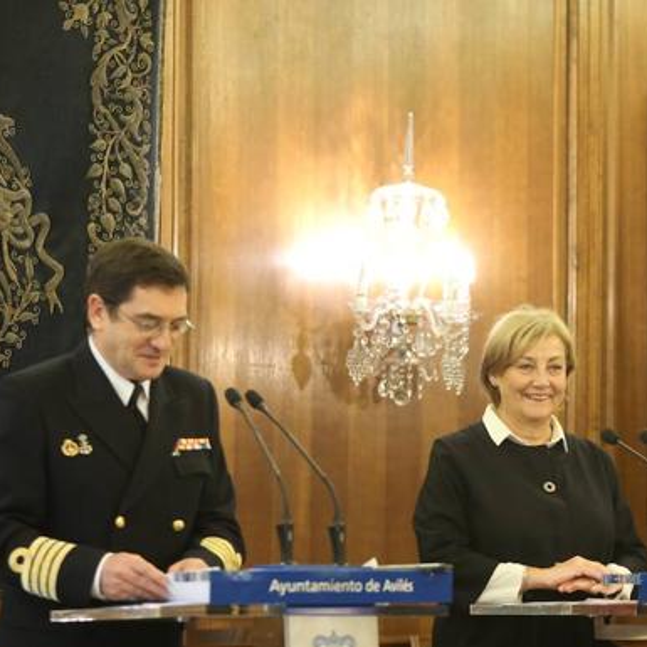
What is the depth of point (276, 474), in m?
3.838
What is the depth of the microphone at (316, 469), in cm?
382.7
